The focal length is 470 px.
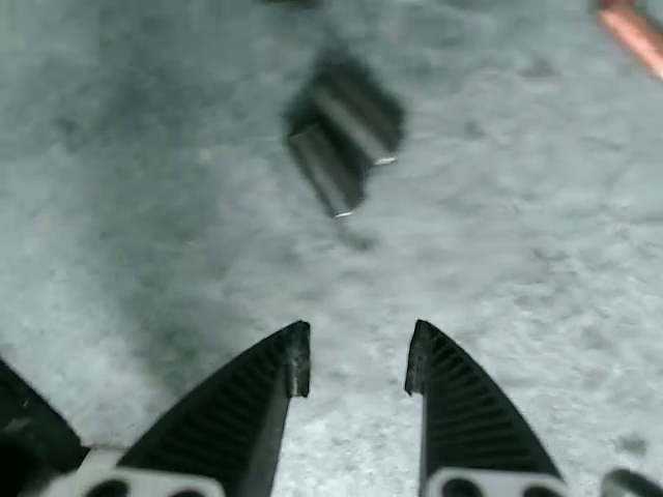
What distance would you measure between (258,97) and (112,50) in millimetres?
53

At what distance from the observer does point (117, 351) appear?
0.751 feet

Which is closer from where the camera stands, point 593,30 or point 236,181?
point 593,30

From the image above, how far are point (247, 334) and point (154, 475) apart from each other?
149 millimetres

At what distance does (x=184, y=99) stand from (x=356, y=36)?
0.219ft

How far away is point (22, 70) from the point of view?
0.562ft

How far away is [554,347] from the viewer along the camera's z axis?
212mm

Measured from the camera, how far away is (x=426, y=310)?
20.7 centimetres

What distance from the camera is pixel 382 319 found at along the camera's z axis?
0.691ft

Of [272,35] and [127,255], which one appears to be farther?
[127,255]

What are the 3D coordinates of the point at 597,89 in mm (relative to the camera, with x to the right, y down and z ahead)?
(87, -55, 162)

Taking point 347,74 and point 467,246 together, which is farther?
point 467,246

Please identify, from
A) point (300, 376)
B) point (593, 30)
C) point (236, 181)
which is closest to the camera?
point (300, 376)

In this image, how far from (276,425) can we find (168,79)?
0.130 meters

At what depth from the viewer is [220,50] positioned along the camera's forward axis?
164 mm

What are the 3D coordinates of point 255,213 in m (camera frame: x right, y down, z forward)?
(-0.037, -0.014, 0.191)

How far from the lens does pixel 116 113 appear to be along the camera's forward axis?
17.6 centimetres

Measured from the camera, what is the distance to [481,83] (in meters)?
0.164

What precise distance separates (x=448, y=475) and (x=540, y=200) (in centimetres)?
13.4

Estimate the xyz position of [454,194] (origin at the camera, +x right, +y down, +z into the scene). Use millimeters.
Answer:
(43, -21, 182)

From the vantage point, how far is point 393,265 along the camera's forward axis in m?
0.198

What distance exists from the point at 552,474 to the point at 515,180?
0.123m

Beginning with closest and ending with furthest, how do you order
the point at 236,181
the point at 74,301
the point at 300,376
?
1. the point at 300,376
2. the point at 236,181
3. the point at 74,301
